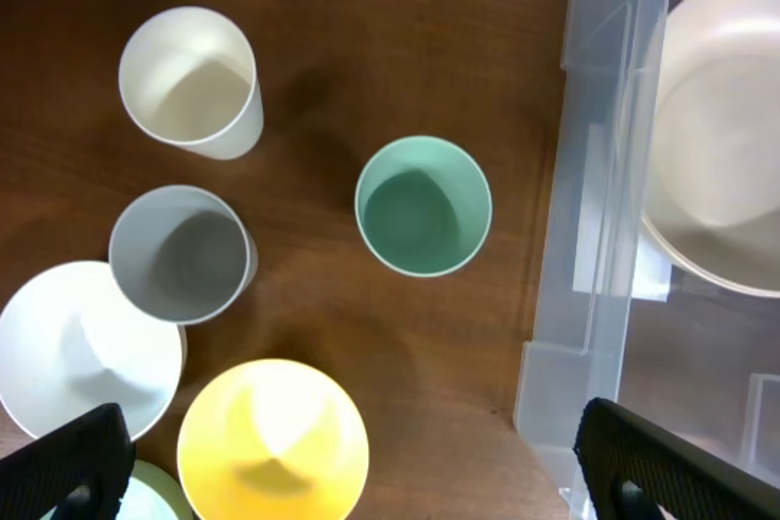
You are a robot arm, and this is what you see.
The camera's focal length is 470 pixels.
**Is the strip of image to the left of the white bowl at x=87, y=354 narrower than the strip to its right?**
yes

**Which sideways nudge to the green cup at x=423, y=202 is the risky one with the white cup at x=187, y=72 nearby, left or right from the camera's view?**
left

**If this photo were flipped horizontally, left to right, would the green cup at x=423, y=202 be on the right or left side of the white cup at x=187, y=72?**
left

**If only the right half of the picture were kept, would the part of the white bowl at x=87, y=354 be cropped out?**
yes

